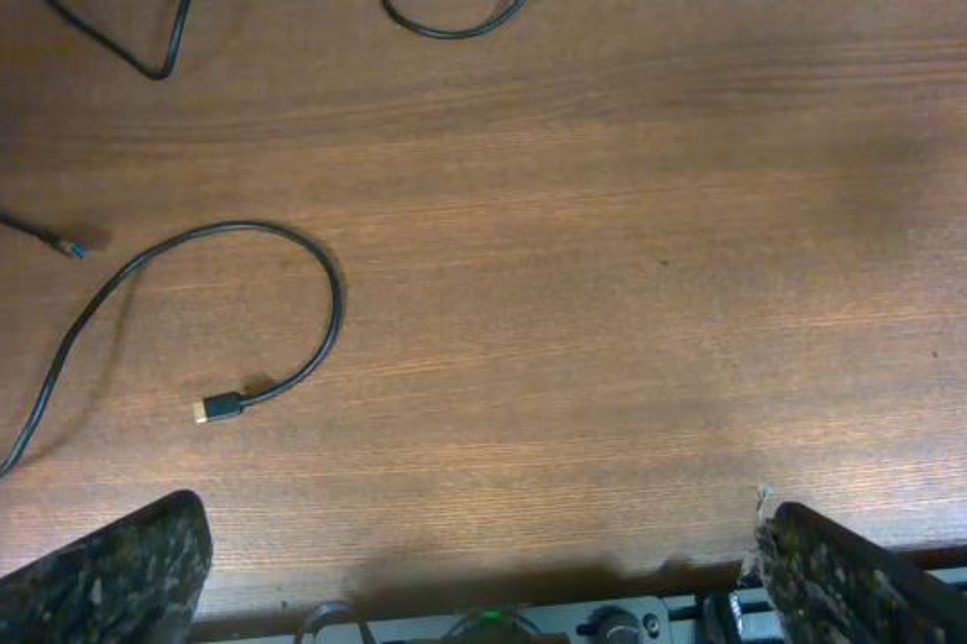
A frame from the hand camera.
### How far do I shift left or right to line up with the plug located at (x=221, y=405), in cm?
17.6 centimetres to the left

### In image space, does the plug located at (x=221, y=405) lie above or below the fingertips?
Above

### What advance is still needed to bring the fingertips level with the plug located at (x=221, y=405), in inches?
Roughly 9.3 inches

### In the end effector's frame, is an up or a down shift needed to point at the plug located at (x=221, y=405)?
Down

